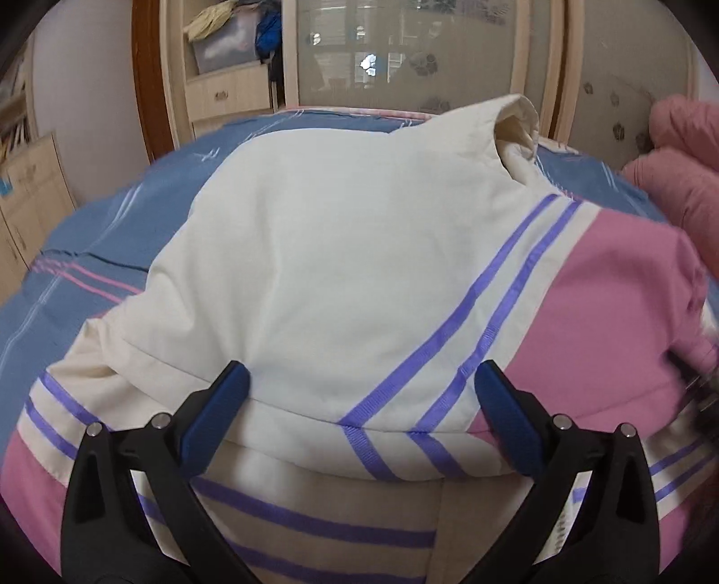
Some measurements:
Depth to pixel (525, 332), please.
Roughly 10.9 cm.
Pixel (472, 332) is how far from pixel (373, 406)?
Roughly 5.2 cm.
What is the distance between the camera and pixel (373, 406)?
Roughly 9.1 cm.
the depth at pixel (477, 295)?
Roughly 11.6 cm.
